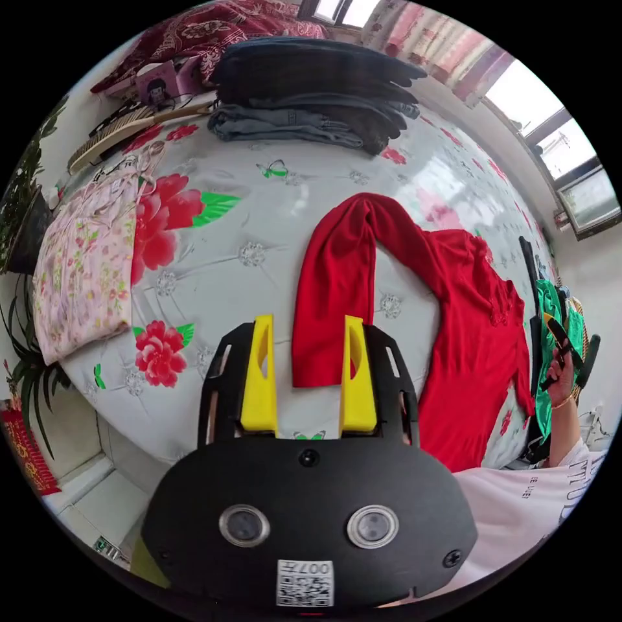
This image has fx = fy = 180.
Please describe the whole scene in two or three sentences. A gripper with two yellow fingers is held over a surface with a pale, flower-patterned cover, where a red long-sleeved garment is spread out. A stack of dark folded clothes sits at the back and a folded pink floral item lies on the left. A person in a pale top is at the right, and there are windows with curtains behind.
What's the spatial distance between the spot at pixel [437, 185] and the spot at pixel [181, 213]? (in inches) Approx. 22.3 inches.
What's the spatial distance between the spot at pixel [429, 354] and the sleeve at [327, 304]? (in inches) Approx. 6.5 inches.
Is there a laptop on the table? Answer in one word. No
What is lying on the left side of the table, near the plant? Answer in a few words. Folded pink floral fabric
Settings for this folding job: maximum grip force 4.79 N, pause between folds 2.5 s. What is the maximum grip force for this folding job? The maximum grip force is 4.79 N.
